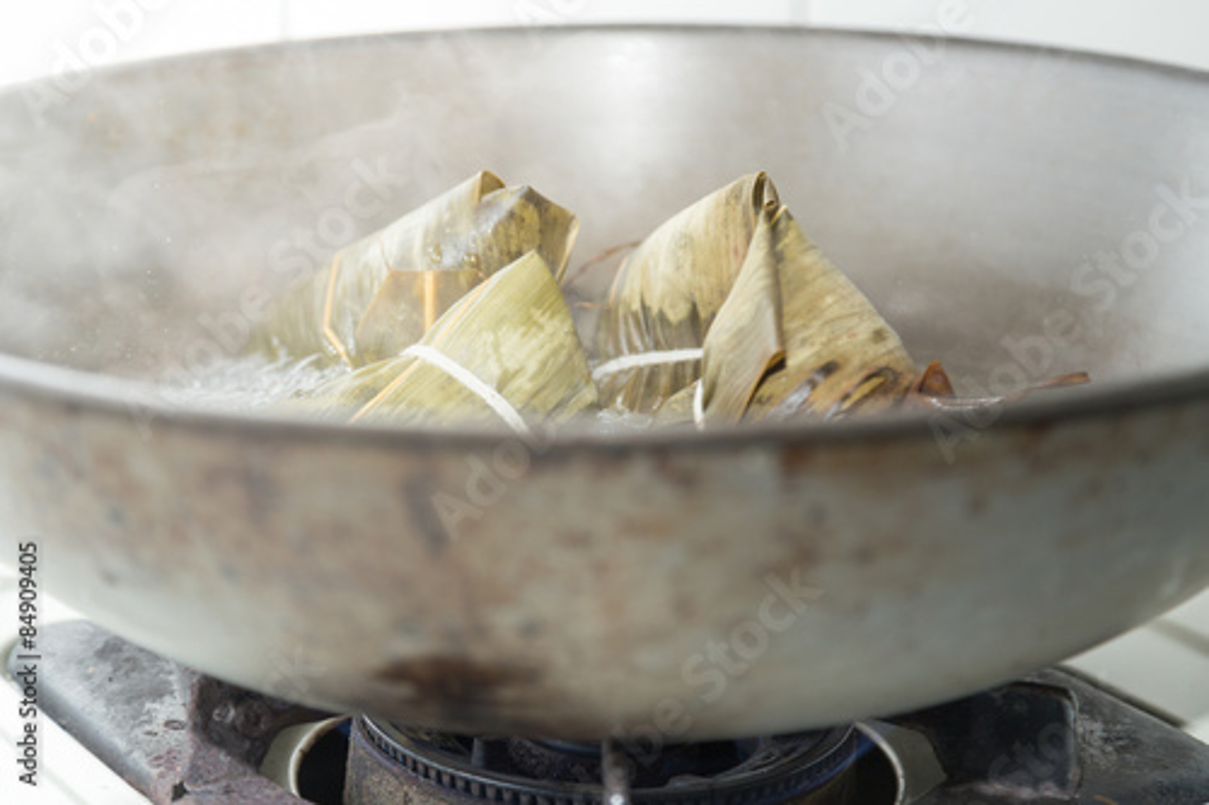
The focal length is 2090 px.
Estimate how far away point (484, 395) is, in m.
0.512
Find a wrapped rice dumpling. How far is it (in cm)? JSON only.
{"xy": [750, 325], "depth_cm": 51.5}
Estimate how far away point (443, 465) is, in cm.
35.4
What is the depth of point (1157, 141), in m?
0.569
